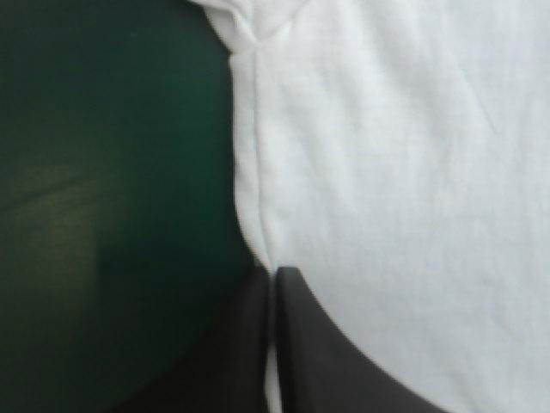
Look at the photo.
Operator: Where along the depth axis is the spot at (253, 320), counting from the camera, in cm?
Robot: 8.7 centimeters or so.
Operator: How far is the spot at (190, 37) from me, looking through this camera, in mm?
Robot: It's about 108 millimeters away.
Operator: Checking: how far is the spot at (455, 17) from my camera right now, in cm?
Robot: Looks like 11.2 centimeters.
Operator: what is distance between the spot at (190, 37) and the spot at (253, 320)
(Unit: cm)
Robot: Looks like 7.1 centimeters.
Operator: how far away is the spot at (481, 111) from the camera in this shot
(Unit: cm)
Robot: About 11.7 centimeters.
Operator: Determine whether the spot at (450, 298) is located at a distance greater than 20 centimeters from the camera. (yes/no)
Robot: no
